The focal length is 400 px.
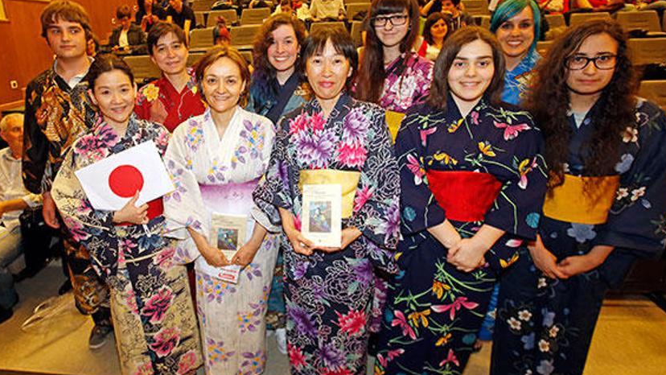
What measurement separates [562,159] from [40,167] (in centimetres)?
287

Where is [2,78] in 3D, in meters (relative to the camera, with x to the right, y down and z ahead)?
(-6.19, -2.04, 7.49)

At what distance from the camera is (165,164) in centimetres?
194

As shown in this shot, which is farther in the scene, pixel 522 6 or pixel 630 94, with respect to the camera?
pixel 522 6

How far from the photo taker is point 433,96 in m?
1.69

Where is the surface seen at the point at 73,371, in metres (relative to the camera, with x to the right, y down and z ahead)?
(-1.61, 1.14, 2.46)

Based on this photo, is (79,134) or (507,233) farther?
(79,134)

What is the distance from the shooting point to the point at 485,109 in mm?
1626

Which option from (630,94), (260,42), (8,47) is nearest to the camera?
(630,94)

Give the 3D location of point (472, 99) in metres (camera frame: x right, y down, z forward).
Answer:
(0.57, -0.36, 1.61)

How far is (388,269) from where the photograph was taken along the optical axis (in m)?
1.75

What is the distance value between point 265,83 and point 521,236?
1.65m

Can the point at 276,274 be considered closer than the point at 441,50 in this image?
No

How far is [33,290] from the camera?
332cm

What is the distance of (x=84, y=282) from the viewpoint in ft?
8.27

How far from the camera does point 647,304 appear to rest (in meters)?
2.91

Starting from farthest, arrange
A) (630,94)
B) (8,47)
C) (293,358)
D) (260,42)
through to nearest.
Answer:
(8,47), (260,42), (293,358), (630,94)

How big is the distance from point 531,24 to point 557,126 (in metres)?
0.83

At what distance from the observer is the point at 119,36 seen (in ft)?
26.8

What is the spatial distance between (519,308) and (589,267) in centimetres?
37

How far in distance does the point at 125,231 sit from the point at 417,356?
1514 mm

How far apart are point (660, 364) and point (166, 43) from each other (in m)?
3.51

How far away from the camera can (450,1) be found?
512 centimetres
